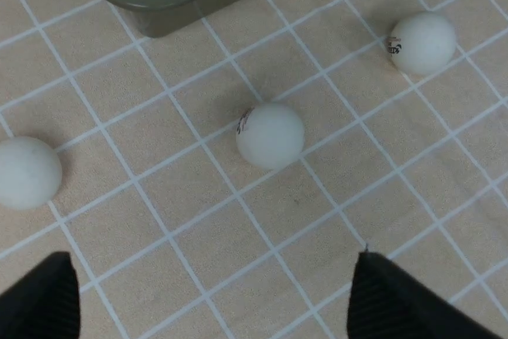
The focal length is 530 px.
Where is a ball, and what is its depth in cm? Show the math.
Location: (23, 165)
Edges: (22, 136), (22, 209)
Size in pixels = 209 - 136 = 73 px
Actual size ≈ 3.8 cm
Distance from the camera = focal length * actual size / size in pixels = 530 * 3.8 / 73 = 27.6 cm
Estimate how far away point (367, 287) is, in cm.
10.9
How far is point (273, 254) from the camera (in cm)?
30.6
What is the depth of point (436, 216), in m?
0.32
